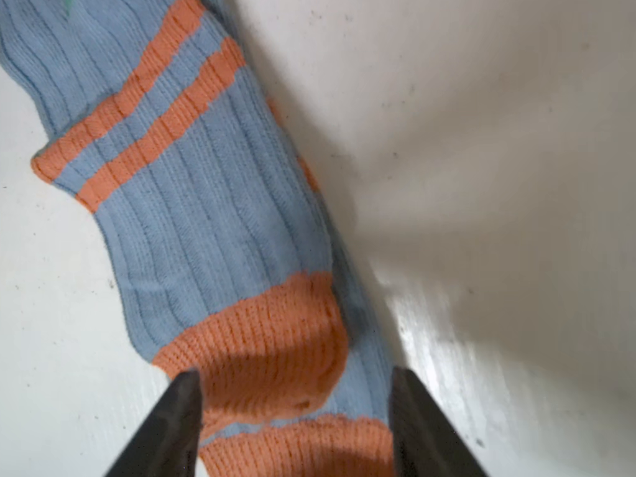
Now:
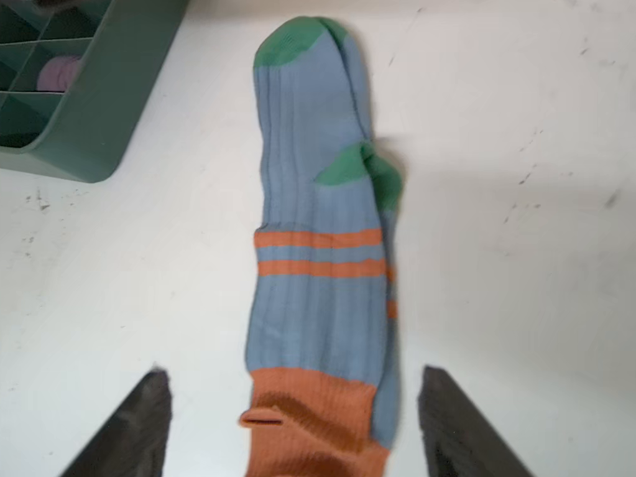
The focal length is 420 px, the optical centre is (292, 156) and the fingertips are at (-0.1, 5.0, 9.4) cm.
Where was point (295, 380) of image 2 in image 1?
[214, 336]
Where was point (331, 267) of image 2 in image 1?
[164, 124]
